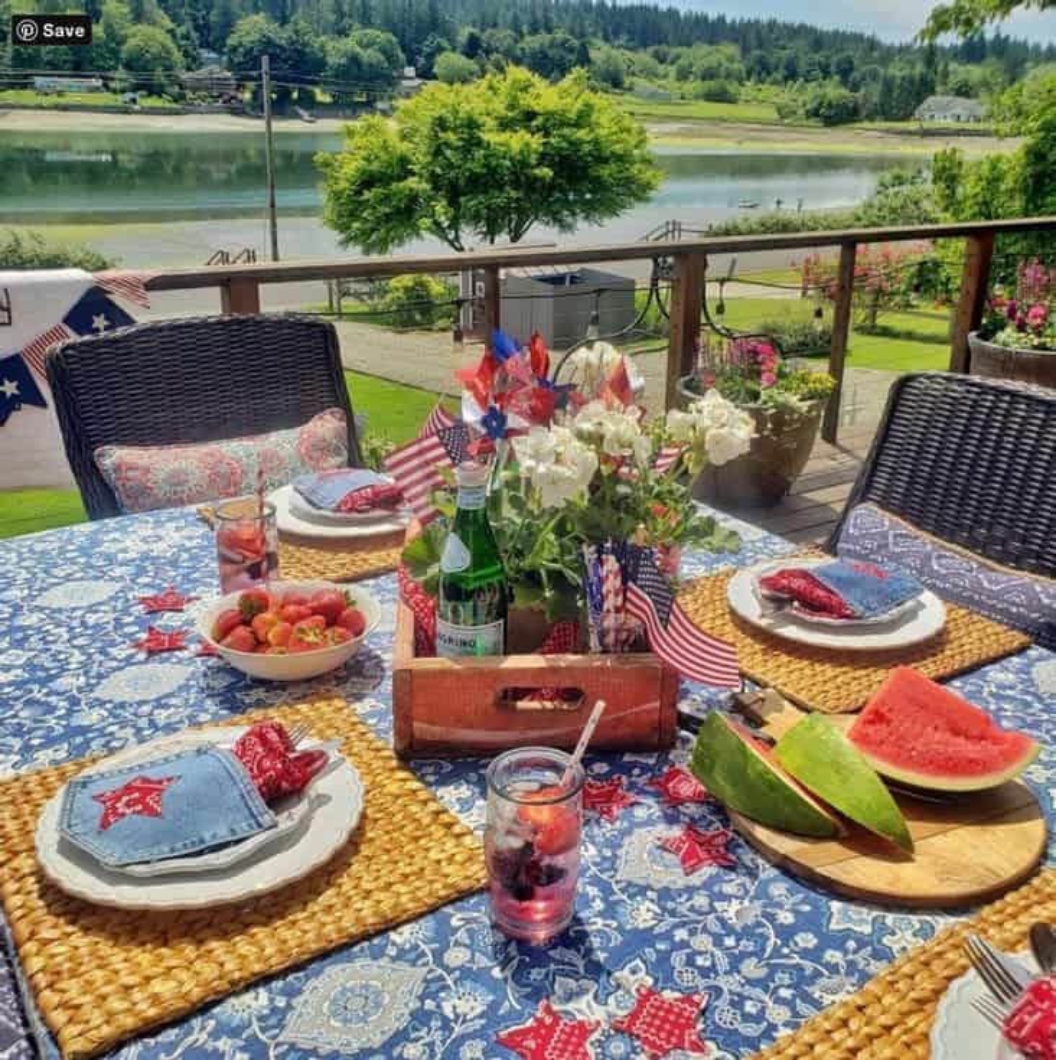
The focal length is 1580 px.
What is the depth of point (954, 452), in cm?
245.6
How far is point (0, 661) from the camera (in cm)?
178.5
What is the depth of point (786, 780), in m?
1.452
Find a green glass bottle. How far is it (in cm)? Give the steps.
Location: (472, 576)
Edge pixels: (471, 654), (472, 465)
Apparent size = sqrt((472 - 471)^2 + (654 - 465)^2) = 189 px
Actual size: about 19.2 cm
Depth = focal length * actual size / apparent size = 1580 * 19.2 / 189 = 160.5 cm
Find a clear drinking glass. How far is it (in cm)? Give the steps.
Location: (533, 841)
Edge pixels: (531, 942), (534, 747)
Apparent size = sqrt((534 - 531)^2 + (942 - 747)^2) = 195 px
Actual size: about 16.4 cm
Depth = focal length * actual size / apparent size = 1580 * 16.4 / 195 = 132.9 cm
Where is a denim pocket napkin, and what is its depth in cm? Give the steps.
Location: (163, 808)
Edge pixels: (59, 822), (258, 793)
Apparent size = sqrt((258 - 59)^2 + (822 - 793)^2) = 201 px
Actual size: about 17.9 cm
Depth = focal length * actual size / apparent size = 1580 * 17.9 / 201 = 140.7 cm
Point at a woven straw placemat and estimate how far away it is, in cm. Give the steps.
Location: (834, 667)
Edge pixels: (690, 617), (1027, 646)
Apparent size = sqrt((1027 - 690)^2 + (646 - 617)^2) = 338 px
Actual size: about 39.2 cm
Depth = focal length * actual size / apparent size = 1580 * 39.2 / 338 = 183.2 cm
